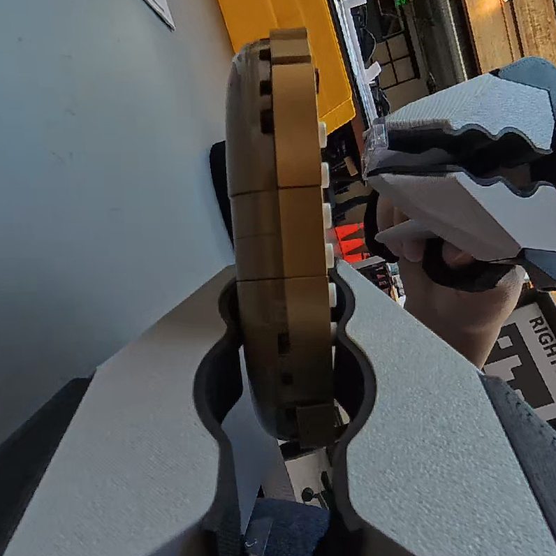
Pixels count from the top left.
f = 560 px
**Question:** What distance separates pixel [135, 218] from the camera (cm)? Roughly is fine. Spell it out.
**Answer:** twenty-four centimetres

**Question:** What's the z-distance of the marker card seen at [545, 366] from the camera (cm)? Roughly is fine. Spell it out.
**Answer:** eighty-five centimetres

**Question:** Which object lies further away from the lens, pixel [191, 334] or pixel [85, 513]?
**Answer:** pixel [191, 334]

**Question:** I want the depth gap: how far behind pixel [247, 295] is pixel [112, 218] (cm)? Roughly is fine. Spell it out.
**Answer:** twelve centimetres

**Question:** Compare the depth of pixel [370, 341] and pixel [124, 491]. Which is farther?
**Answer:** pixel [370, 341]

